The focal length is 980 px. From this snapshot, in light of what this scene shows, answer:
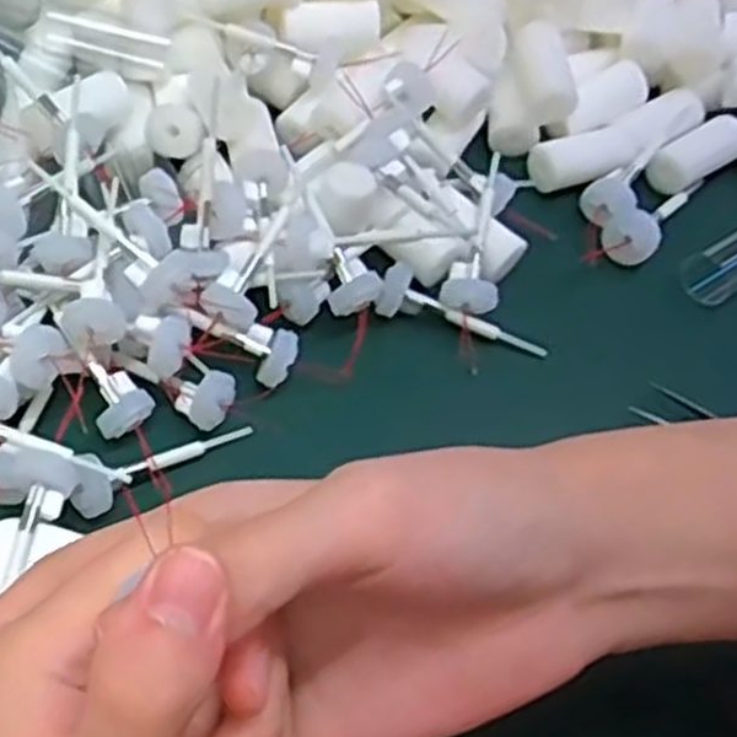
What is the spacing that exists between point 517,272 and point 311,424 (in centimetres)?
10.5

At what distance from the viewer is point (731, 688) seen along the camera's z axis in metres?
0.274

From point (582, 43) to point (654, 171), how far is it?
0.071 metres

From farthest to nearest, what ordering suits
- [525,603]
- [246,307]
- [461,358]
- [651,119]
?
[651,119] → [461,358] → [246,307] → [525,603]

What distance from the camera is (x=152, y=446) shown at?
0.330 meters

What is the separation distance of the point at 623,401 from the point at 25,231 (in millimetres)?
228

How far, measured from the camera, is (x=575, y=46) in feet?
1.577

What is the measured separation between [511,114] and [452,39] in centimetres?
4.1

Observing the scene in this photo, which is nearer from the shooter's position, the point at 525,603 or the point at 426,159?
the point at 525,603

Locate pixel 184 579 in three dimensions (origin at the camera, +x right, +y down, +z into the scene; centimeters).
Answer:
(-3.0, 3.4, 15.4)

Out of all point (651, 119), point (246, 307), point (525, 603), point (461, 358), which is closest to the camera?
point (525, 603)

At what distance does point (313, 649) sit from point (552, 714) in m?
0.102

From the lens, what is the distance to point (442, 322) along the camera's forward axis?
1.270 ft

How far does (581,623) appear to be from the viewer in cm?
22.3

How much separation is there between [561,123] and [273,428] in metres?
0.197

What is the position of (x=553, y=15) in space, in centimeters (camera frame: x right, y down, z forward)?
(7.5, -14.9, 45.7)

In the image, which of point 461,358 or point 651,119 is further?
point 651,119

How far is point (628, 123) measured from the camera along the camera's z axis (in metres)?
0.456

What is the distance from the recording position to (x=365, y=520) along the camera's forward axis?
0.179 meters

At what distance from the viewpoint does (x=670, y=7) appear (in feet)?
1.559

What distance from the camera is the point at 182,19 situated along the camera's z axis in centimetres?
40.9

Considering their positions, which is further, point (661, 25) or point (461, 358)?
point (661, 25)

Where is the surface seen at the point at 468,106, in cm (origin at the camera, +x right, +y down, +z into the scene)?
(3.7, -10.4, 42.0)
